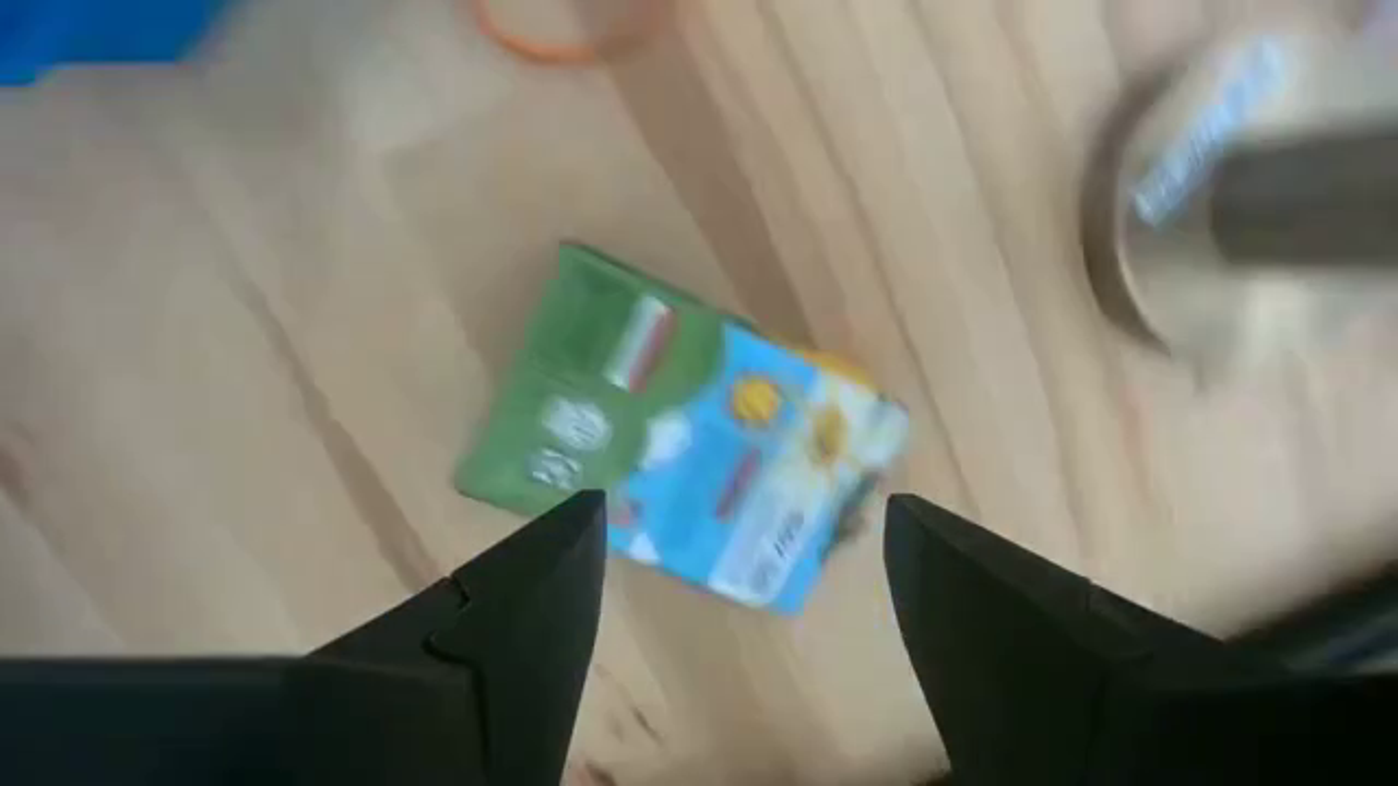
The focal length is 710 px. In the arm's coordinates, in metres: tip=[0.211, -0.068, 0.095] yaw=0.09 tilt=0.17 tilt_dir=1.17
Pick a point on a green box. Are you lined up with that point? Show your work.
Green box: at (682, 455)
Spot straight below the gripper: (709, 403)
Error right in the picture ≈ -0.007 m
Error up in the picture ≈ -0.014 m
Picture right, in the arm's axes = (cos(yaw), sin(yaw)) = (cos(0.09), sin(0.09)) = (0.996, 0.090)
Picture up, in the arm's axes = (-sin(yaw), cos(yaw)) = (-0.090, 0.996)
Move = error right · picture right + error up · picture up = -0.007 · (0.996, 0.090) + (-0.014) · (-0.090, 0.996) = (-0.006, -0.015) m
Target = tip + move = (0.211, -0.068) + (-0.006, -0.015) = (0.205, -0.083) m
Length of the move = √((-0.006)² + (-0.015)²) = 0.016 m
Lined up (within 0.02 m)? 0.016 < 0.02, so yes
